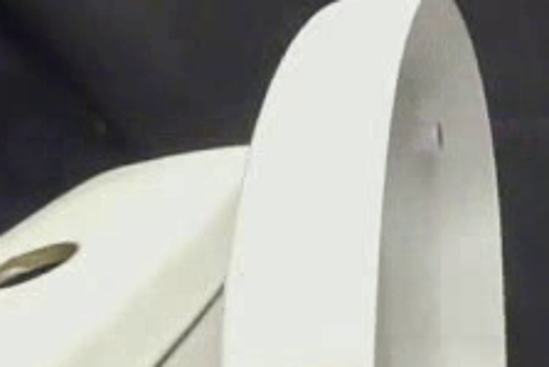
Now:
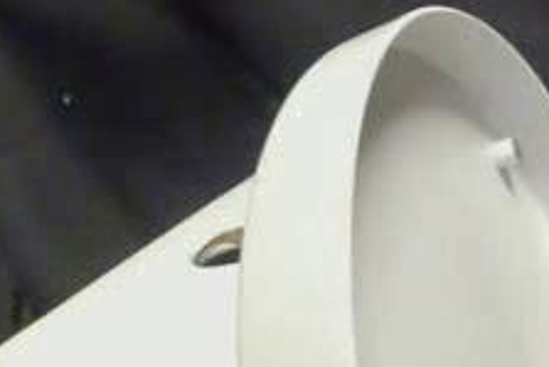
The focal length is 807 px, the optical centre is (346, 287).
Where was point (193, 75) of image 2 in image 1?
[24, 101]
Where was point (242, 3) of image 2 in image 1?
[67, 29]
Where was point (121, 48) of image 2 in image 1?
out of view
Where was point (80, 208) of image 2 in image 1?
out of view
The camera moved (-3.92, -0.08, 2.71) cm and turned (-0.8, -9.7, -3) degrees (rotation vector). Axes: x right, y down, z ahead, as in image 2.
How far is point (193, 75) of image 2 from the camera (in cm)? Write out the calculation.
Same point in image 1: (24, 101)
Lens distortion: too large to triangulate
Estimated depth ~ 89.9 cm
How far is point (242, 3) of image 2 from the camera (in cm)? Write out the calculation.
Same point in image 1: (67, 29)
Lens distortion: too large to triangulate
Estimated depth ~ 81.8 cm
